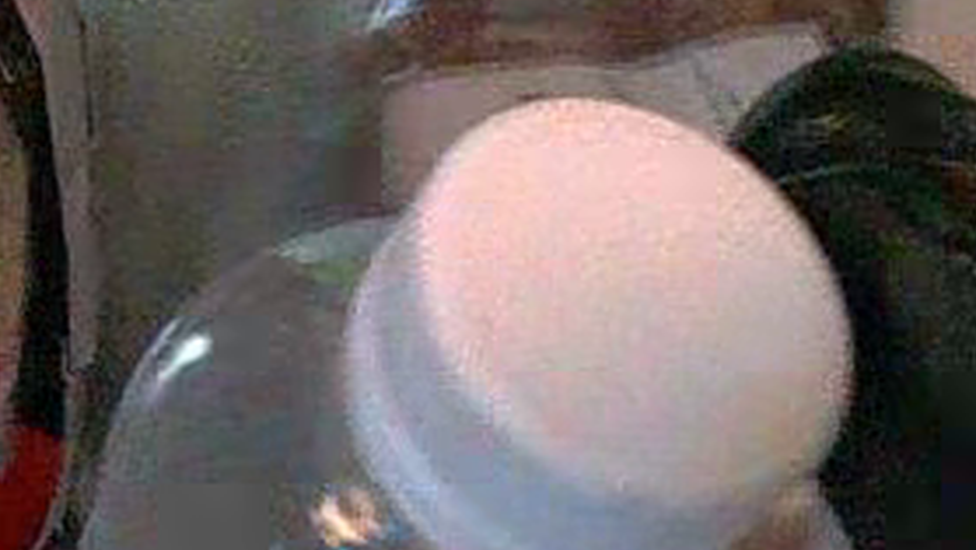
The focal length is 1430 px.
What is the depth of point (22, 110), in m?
0.319
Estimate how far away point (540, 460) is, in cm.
7.3
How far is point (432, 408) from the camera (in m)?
0.077
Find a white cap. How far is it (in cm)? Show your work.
Pixel: (603, 348)
Edge pixels: (396, 510), (776, 190)
Span in the image = √((776 - 396)² + (510 - 190)²) = 497 px
Physical span ≈ 2.9 cm
Distance = focal length × physical span / span in the image = 1430 × 2.9 / 497 = 8.3 cm
